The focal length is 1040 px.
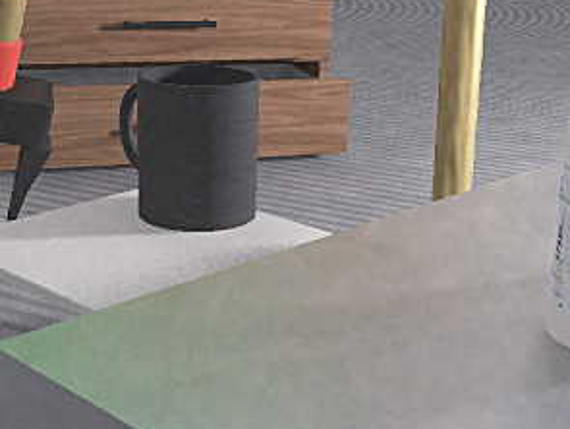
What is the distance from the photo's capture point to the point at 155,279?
2.061 feet

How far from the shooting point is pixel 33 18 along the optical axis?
5.510 feet

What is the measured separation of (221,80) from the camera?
762 millimetres

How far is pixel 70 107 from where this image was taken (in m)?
1.644
